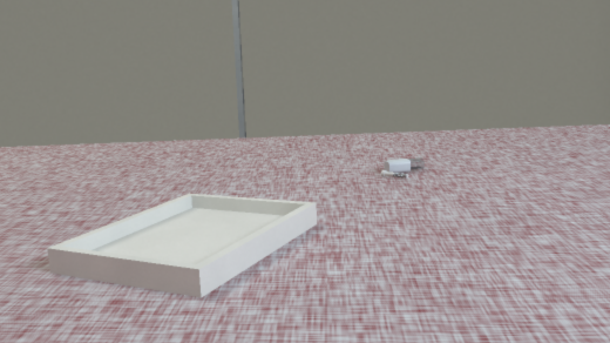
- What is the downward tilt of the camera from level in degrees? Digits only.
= 11
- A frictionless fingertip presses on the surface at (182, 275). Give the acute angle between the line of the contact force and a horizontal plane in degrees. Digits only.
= 0
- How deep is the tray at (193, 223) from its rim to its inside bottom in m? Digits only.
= 0.01
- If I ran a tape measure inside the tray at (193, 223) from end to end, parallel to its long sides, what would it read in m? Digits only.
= 0.14
